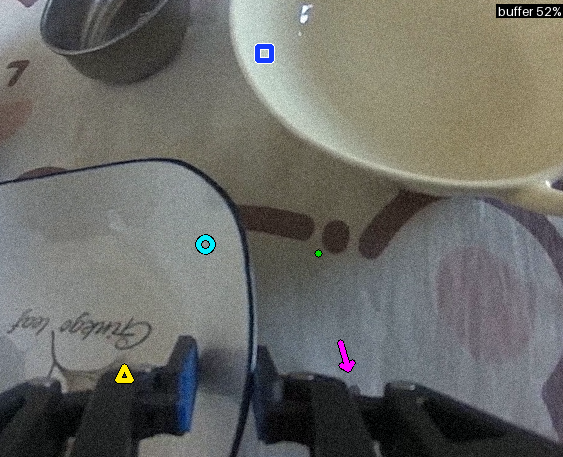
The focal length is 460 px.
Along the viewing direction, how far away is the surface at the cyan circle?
152 mm
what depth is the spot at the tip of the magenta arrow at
179 mm
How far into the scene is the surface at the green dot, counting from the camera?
197 mm
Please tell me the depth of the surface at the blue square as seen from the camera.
183 mm
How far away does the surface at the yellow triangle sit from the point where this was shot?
87 mm
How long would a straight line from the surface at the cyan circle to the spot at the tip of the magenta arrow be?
80 mm
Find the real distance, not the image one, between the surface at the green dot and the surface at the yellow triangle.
121 mm
